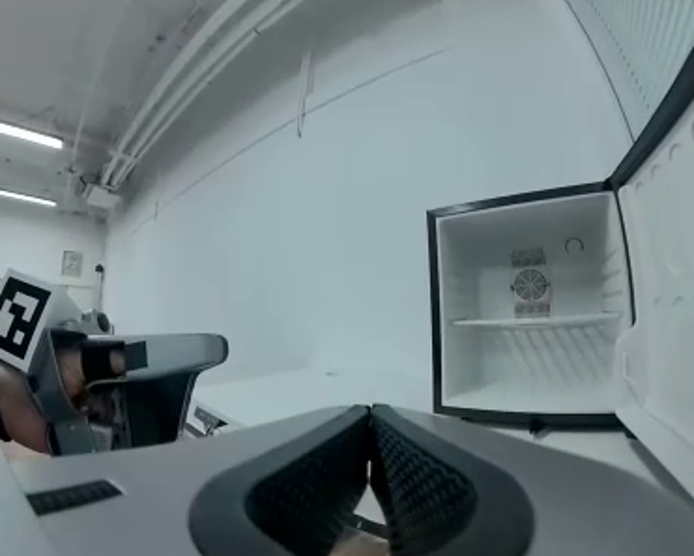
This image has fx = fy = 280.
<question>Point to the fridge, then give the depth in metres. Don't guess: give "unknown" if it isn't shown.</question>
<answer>(530, 304), 0.64 m</answer>
